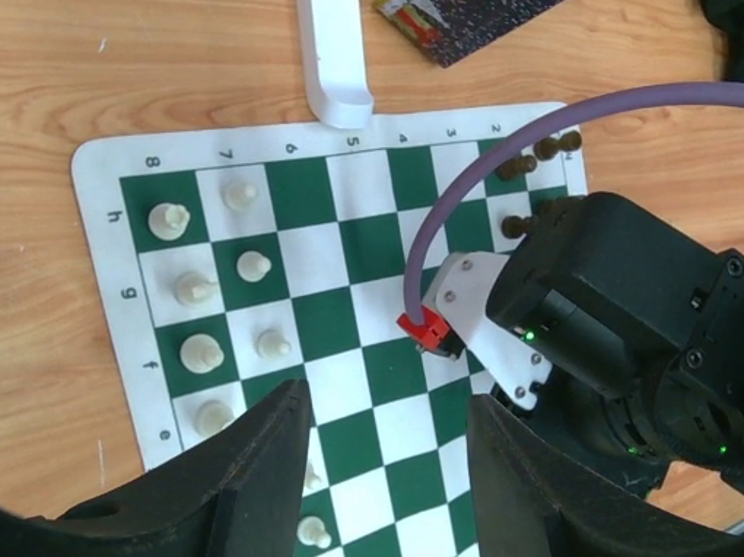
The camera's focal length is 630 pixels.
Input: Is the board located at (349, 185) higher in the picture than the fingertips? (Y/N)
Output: Y
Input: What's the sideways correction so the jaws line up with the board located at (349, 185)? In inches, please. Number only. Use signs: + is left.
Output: 1.0
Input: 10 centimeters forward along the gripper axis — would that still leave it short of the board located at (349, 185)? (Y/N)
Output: Y
